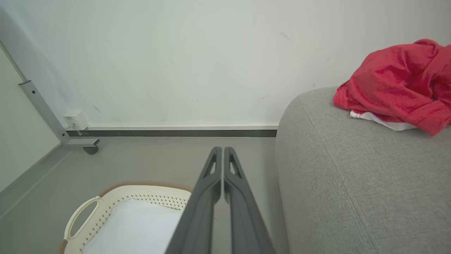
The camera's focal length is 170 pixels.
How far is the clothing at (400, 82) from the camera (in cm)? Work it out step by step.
Real size: about 12.2 cm
Endpoints: (389, 121), (411, 44)
Size in the image = sqrt((411 - 389)^2 + (121 - 44)^2) = 80 px
Depth = focal length * real size / size in the image = 170 * 12.2 / 80 = 25.9 cm
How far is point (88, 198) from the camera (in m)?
0.651
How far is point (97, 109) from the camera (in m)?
0.882
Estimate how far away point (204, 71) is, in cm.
69.6
